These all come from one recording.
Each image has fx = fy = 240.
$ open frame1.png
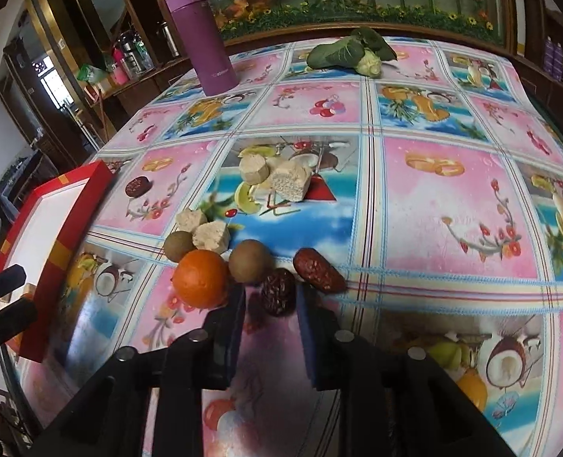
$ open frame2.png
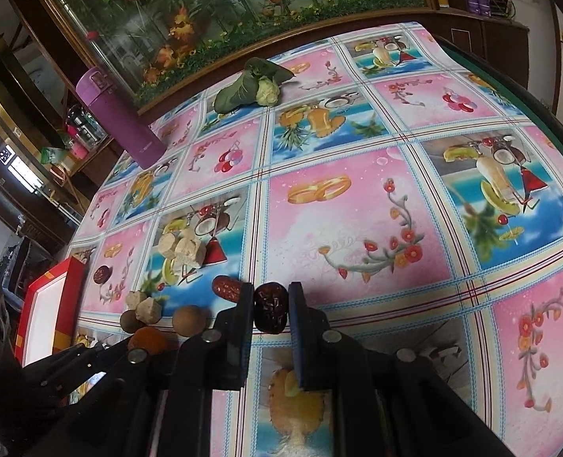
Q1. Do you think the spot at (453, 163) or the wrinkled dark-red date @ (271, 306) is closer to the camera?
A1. Going with the wrinkled dark-red date @ (271, 306).

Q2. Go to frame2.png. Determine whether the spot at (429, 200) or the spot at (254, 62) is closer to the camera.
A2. Pretty sure it's the spot at (429, 200).

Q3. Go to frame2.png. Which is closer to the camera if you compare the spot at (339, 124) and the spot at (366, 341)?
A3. The spot at (366, 341).

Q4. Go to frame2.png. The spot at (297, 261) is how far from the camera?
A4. Approximately 168 millimeters.

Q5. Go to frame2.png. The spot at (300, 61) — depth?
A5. The camera is 361 millimeters from the spot at (300, 61).

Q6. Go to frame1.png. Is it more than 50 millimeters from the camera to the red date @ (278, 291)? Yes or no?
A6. Yes

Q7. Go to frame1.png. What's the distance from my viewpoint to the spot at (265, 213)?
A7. 172 millimeters, roughly.

